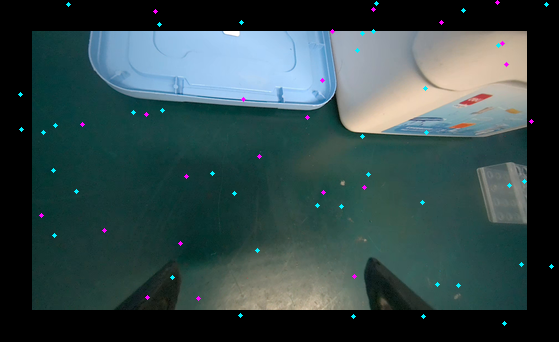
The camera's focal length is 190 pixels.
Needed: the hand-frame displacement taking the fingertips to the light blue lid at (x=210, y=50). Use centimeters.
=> Left 6.2 cm, up 9.1 cm and forward 16.0 cm.
